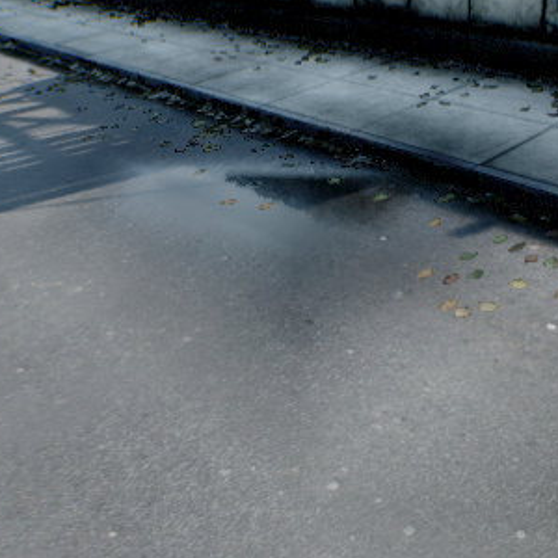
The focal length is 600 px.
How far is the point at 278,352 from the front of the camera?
4.39 m

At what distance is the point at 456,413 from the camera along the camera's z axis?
3500mm

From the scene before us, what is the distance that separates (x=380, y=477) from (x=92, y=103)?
30.6ft

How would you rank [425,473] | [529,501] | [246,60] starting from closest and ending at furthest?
[529,501] < [425,473] < [246,60]

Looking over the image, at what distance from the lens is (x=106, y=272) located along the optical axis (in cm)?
589

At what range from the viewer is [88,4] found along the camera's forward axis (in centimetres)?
1875

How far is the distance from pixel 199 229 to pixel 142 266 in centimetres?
77

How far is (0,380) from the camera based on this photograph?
4724 mm

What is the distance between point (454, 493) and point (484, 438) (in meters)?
0.45

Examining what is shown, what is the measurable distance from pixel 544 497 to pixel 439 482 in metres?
0.57

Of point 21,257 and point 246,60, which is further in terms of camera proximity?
point 246,60

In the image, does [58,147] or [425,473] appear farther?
[58,147]

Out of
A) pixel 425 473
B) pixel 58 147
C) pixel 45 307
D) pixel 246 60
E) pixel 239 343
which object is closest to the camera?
pixel 425 473

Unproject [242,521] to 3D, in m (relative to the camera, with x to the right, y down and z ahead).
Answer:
(-0.20, 1.33, 3.15)

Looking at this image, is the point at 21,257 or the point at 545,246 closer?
the point at 545,246

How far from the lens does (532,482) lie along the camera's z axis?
9.65 feet

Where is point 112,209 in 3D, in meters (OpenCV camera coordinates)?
(-1.73, -0.67, 7.13)

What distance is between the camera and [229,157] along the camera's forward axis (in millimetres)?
7974

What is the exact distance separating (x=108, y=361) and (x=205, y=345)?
0.71 m

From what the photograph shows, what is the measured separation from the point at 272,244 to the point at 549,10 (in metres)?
5.14

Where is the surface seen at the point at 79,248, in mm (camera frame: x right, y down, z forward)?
(-1890, -227, 6426)

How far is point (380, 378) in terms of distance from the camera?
392 cm

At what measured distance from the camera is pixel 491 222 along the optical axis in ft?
18.0
